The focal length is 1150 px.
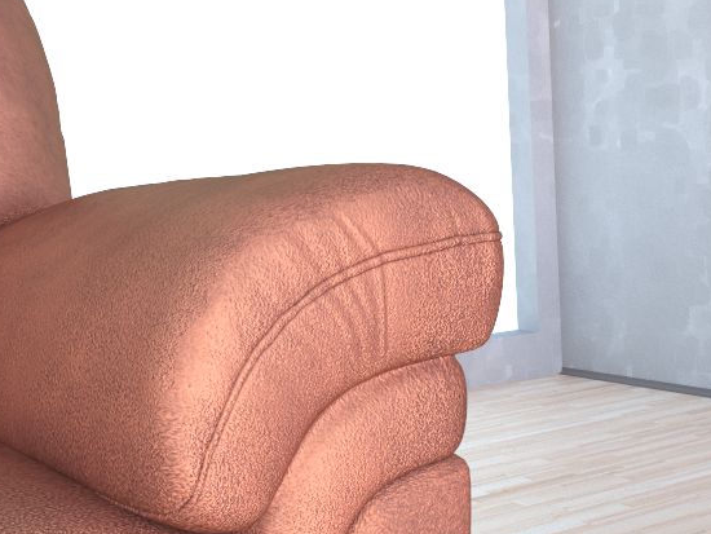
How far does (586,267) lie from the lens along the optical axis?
3435 millimetres

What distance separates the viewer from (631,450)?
8.29 feet

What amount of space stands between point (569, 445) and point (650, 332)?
2.49ft

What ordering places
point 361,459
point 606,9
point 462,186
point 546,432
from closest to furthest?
point 361,459 < point 462,186 < point 546,432 < point 606,9

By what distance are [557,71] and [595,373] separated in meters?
0.92

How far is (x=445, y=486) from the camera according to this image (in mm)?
789

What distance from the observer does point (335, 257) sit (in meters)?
0.72

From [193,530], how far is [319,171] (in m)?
0.26

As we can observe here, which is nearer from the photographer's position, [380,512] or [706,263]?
[380,512]

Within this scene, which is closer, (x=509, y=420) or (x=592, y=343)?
(x=509, y=420)

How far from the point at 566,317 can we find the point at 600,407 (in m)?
0.56

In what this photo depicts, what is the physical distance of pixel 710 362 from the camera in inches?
121

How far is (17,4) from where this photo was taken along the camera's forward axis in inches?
54.7

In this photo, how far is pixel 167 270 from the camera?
734 mm

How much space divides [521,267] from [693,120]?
0.74 metres

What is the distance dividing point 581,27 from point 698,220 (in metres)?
0.70

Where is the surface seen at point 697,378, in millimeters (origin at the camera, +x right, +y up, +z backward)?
(928, -302, -3115)

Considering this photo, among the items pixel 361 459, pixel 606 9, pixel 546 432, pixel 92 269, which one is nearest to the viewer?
pixel 361 459

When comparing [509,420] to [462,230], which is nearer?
[462,230]

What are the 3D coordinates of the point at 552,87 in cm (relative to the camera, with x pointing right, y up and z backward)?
(60, 55, -349)

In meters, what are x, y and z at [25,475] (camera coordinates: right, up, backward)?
(-0.23, -0.15, -0.81)

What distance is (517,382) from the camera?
344 centimetres

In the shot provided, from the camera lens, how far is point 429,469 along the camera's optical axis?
789mm
